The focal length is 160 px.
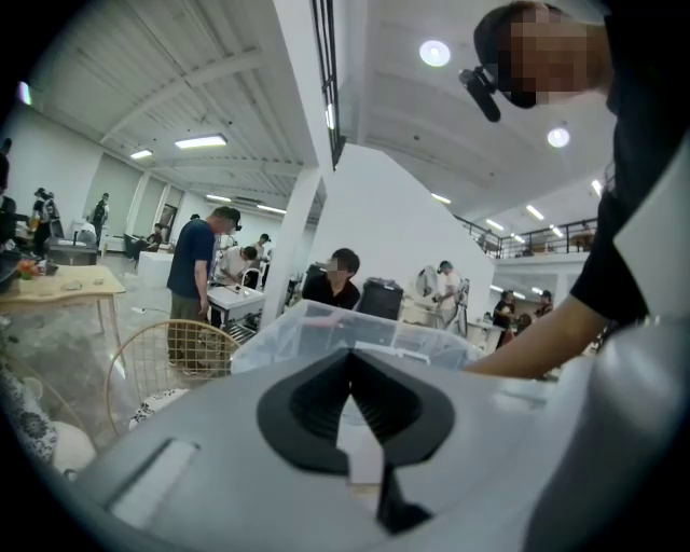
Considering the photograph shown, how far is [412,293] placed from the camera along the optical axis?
295.9cm

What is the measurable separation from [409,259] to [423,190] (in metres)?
1.536

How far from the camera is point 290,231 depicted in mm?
2019

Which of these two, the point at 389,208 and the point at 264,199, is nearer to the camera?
the point at 389,208

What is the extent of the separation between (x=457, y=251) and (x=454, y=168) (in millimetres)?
4106

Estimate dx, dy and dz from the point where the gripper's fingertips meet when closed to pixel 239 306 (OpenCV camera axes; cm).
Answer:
(-108.2, 33.2, 132.4)

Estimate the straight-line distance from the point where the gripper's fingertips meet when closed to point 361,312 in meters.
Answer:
2.218

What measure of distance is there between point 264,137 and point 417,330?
9.409 feet

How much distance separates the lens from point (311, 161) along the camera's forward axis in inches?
76.13

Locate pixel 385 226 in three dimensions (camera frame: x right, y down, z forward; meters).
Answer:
(0.718, -0.779, 2.948)

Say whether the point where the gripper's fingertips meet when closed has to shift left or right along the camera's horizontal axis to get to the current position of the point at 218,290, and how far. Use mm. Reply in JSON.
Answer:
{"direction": "left", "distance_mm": 1413}

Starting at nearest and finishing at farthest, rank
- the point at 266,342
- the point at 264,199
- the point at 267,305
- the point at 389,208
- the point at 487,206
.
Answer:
1. the point at 266,342
2. the point at 267,305
3. the point at 389,208
4. the point at 264,199
5. the point at 487,206

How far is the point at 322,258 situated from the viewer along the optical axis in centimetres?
283.2

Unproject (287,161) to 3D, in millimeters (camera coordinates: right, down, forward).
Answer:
(-1027, -1848, 2407)

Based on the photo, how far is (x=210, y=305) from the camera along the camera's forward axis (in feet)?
4.261

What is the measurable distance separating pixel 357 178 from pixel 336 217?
3.010 feet

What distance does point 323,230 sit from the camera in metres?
2.872

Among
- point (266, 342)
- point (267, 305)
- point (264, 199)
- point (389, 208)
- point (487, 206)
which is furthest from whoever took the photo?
point (487, 206)

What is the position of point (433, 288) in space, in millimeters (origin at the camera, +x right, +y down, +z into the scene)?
(1712, 396, 2968)

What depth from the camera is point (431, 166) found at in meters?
5.305

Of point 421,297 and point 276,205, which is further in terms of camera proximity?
point 276,205

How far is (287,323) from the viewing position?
35.2 cm

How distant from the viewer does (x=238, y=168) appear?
95.98 inches

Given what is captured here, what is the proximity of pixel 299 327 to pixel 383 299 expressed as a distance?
1.829 m

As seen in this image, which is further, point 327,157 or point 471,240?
point 471,240

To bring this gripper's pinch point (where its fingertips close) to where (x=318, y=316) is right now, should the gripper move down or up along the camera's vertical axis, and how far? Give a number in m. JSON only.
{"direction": "down", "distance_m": 0.114}

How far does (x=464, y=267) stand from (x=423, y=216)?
1462mm
